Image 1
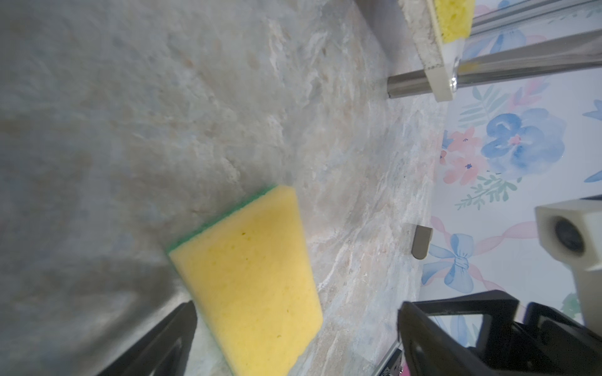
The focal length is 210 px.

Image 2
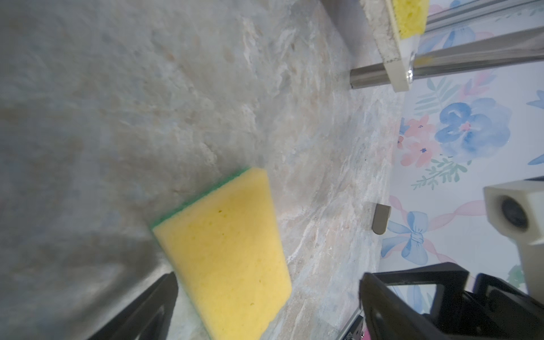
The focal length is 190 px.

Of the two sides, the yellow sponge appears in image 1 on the right.
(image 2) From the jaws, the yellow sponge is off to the right as seen in the photo.
